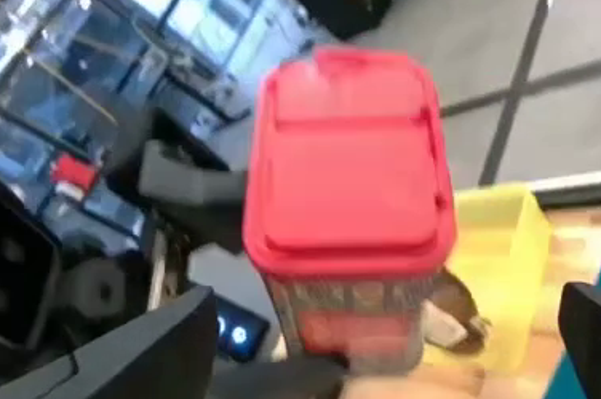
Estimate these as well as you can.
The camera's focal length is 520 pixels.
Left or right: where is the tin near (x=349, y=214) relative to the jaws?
left
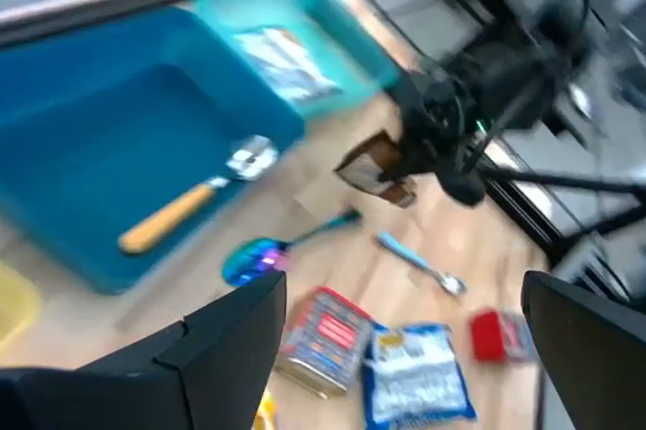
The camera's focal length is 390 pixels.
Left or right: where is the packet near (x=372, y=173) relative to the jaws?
left
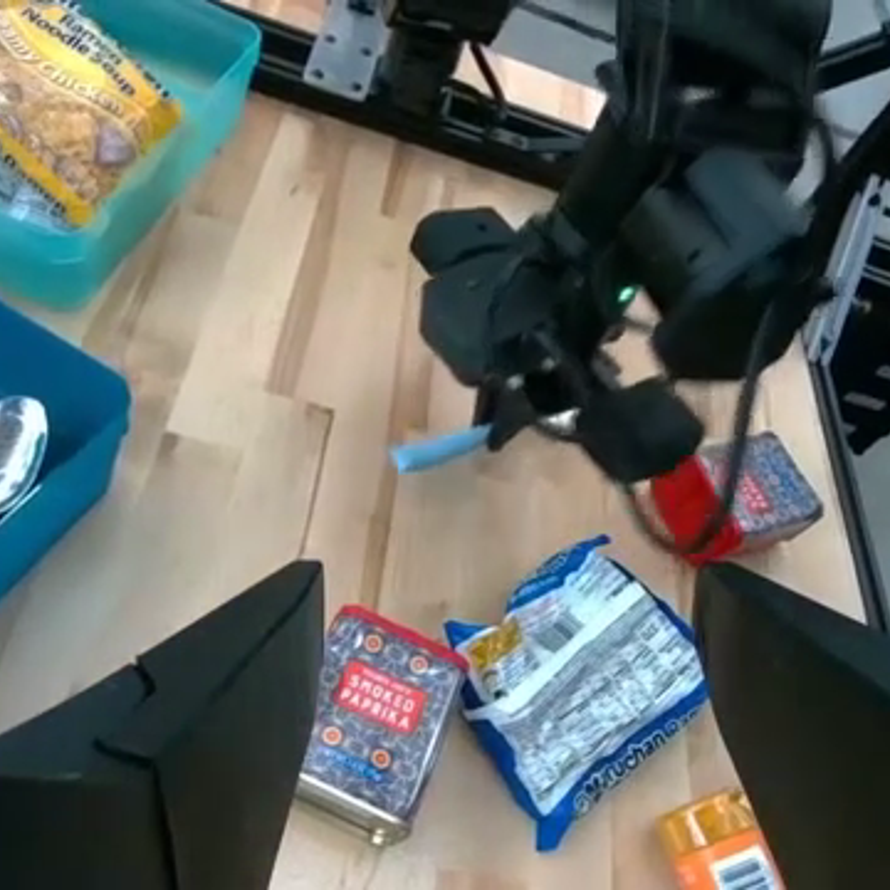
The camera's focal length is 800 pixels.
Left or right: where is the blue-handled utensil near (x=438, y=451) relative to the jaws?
left
